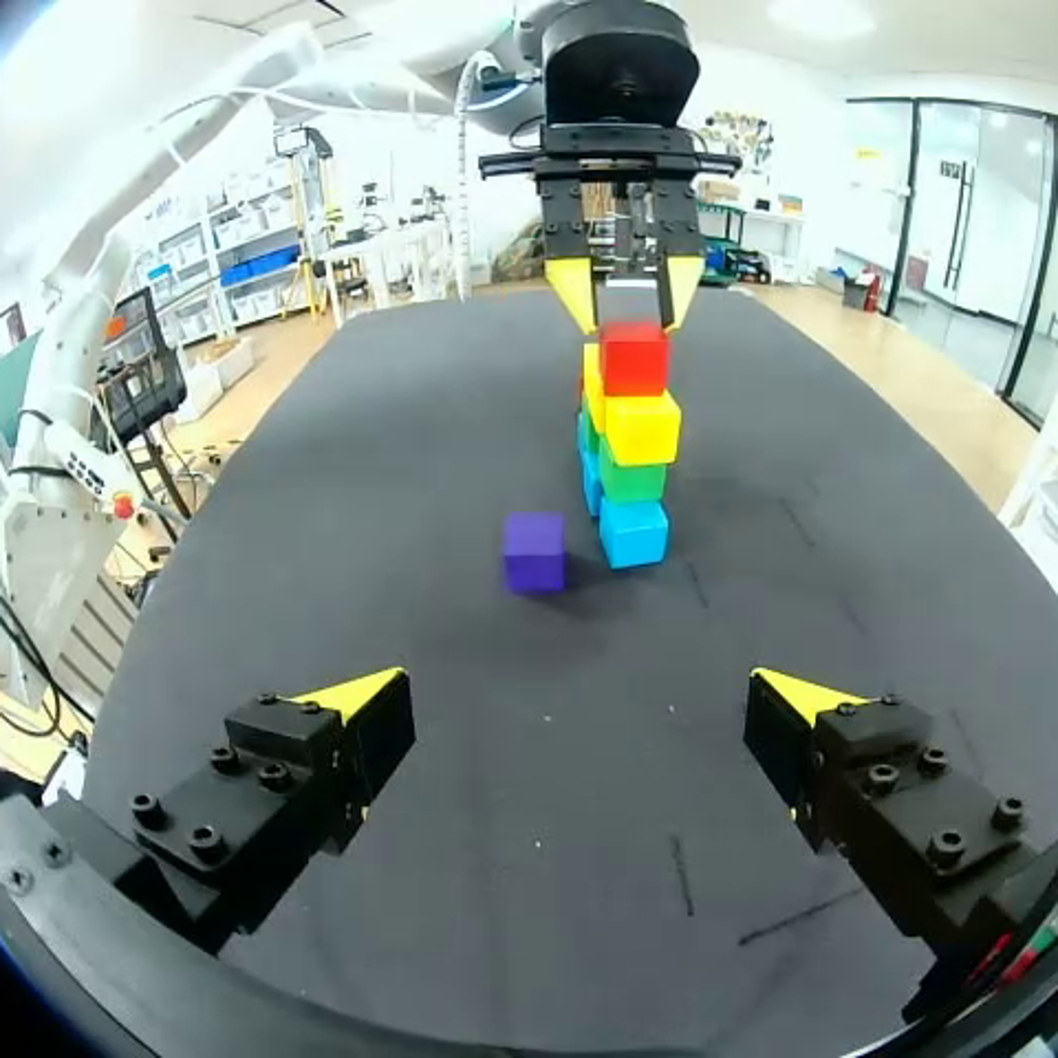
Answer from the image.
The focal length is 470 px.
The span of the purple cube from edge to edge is 3.0 centimeters.
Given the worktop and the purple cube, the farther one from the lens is the worktop.
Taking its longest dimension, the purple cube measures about 4.3 centimeters.
